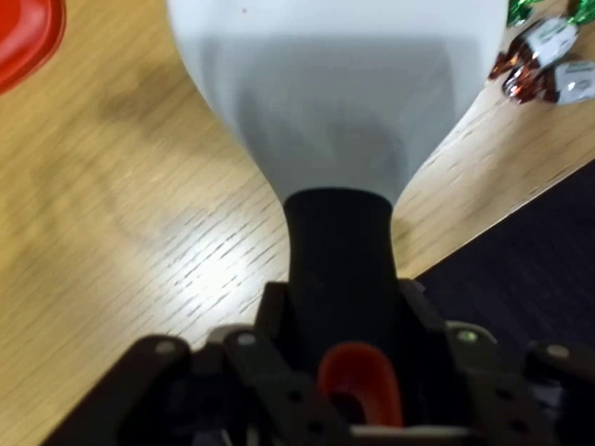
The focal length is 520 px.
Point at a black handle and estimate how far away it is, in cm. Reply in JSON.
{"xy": [343, 284], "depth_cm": 14.6}
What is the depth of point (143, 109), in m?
0.327
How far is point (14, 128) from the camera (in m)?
0.344
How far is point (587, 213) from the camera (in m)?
0.999
